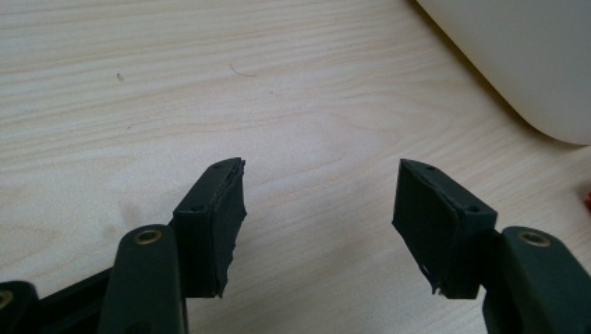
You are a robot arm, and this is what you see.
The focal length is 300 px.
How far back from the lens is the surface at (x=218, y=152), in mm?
Depth: 128 mm.
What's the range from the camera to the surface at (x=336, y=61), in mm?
162 mm.
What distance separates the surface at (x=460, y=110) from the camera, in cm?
The depth is 15.8 cm.
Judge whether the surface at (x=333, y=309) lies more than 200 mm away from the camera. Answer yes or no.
no
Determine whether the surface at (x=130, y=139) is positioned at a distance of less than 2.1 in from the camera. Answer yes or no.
no
